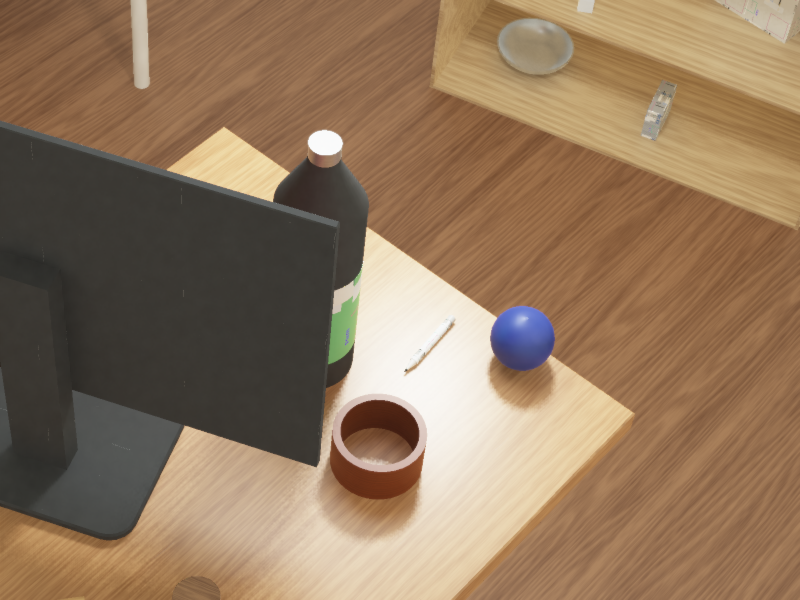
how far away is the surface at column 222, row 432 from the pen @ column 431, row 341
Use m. Approx. 0.30 m
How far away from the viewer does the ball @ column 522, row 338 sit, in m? Approx. 1.81 m
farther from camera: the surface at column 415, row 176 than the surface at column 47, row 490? Yep
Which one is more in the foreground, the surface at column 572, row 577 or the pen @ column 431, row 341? The pen @ column 431, row 341
